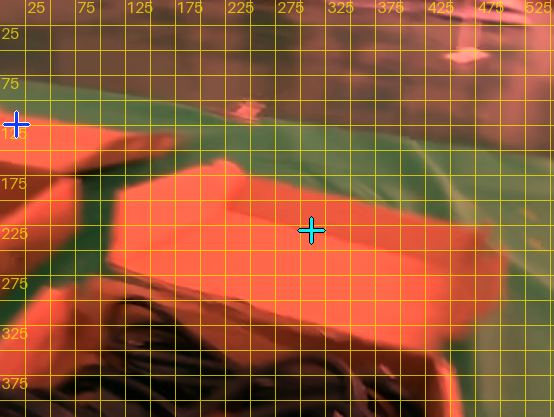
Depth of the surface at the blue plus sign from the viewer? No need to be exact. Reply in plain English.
71 cm, roughly.
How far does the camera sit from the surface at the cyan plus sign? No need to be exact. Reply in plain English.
Maybe 52 cm.
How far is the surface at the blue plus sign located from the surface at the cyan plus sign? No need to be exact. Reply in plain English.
The distance is about 42 cm.
